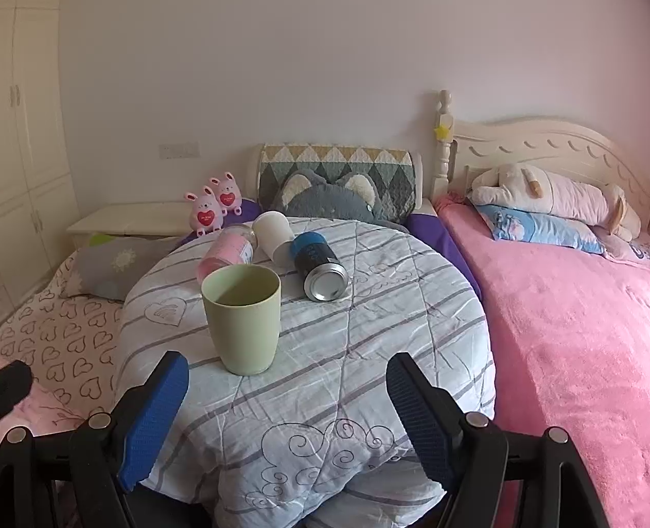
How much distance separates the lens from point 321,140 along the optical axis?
4.633 feet

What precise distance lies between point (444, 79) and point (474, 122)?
9.50 inches

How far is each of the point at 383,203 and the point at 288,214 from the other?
38.8cm

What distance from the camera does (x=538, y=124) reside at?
46.36 inches

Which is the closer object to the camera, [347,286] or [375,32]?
[347,286]

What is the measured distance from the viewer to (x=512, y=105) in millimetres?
1193

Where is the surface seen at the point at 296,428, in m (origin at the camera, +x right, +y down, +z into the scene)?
(-0.023, 0.155, 0.270)

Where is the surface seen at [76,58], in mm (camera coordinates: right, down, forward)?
(-1483, -1327, 1207)

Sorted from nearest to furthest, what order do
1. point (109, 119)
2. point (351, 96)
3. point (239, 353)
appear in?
1. point (239, 353)
2. point (351, 96)
3. point (109, 119)

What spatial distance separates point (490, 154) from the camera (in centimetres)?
128.9

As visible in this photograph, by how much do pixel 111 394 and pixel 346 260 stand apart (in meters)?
0.77

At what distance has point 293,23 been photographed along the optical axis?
1151 millimetres

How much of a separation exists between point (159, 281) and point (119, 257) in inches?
34.87

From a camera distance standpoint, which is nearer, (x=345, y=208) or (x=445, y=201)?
(x=345, y=208)

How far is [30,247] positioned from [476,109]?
2.58 m

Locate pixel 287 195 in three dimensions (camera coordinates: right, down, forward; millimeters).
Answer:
(-143, -272, 1235)

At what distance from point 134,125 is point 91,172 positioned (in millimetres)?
502

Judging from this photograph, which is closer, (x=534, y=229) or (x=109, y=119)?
(x=534, y=229)

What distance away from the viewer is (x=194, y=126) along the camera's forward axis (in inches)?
56.50

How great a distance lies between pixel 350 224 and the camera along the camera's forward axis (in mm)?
716

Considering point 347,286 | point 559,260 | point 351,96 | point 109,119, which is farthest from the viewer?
point 109,119

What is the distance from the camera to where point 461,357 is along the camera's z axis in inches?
13.90

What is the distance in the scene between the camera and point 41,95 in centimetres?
115.5
